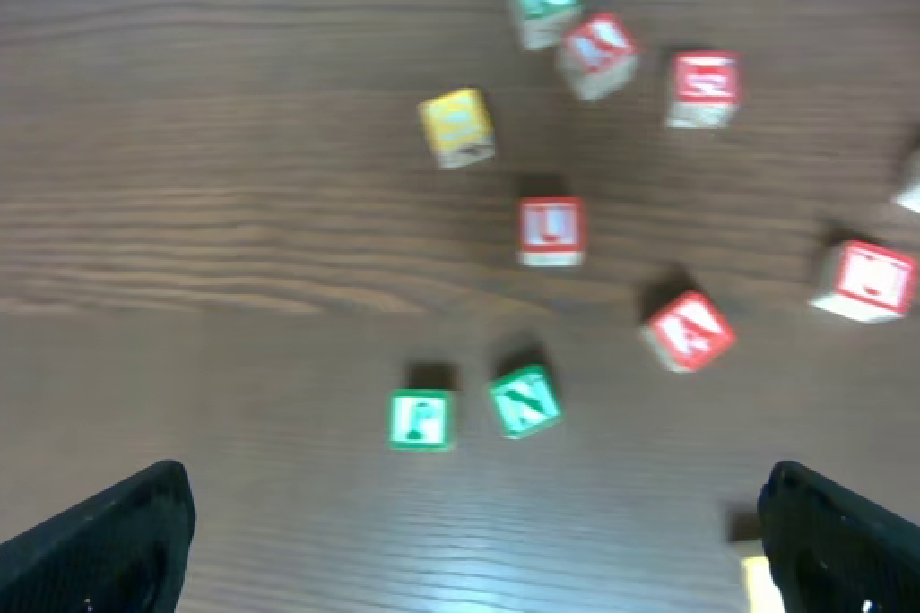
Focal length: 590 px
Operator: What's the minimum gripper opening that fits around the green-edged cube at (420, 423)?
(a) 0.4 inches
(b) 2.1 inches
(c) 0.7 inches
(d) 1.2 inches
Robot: (d) 1.2 inches
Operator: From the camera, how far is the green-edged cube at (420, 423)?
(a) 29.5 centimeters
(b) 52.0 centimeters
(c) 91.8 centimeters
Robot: (a) 29.5 centimeters
